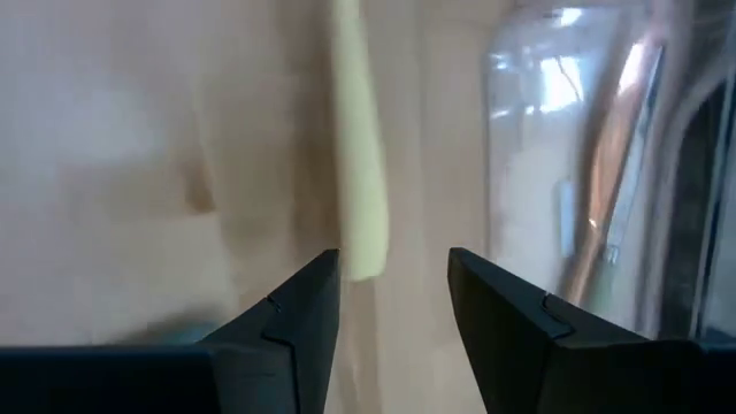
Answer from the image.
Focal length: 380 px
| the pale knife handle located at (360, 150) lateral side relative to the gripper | Left. |
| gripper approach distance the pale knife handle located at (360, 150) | 51 mm. |
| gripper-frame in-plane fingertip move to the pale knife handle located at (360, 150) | 13 mm left, 24 mm up. |
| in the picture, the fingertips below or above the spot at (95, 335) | Above. |
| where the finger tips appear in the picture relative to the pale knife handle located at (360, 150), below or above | Below. |
